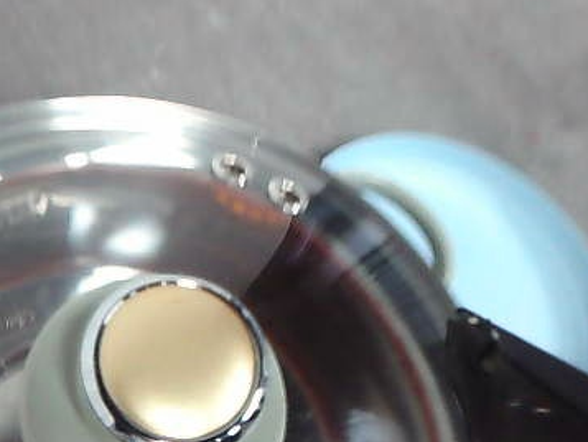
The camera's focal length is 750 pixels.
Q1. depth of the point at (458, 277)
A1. It's about 19.0 inches away.

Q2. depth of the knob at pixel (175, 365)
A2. It's about 7.1 inches away.

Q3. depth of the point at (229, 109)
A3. It's about 19.2 inches away.

